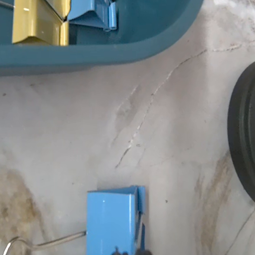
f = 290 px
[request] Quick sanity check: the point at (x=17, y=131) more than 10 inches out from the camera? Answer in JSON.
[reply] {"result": false}
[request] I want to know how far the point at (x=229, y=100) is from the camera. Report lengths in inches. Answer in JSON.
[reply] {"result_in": 8.1}
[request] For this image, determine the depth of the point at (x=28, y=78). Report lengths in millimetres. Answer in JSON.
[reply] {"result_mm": 145}
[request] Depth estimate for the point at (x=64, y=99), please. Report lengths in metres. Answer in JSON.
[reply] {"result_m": 0.153}
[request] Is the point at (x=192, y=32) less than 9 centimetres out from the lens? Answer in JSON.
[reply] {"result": false}
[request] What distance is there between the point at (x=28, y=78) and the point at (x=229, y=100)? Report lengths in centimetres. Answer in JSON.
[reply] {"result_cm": 13.7}
